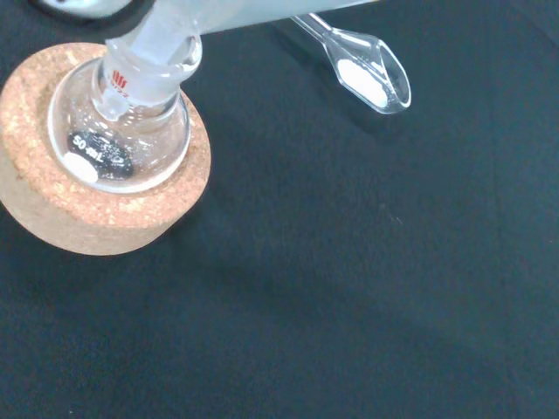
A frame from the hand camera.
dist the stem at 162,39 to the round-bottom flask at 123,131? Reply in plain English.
Around 0.048 m, point to point.
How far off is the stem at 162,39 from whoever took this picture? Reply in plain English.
The camera is 0.144 m from the stem at 162,39.
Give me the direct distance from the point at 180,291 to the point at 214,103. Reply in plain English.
I get 0.102 m.
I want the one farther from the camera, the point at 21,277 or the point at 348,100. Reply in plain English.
The point at 348,100 is further.
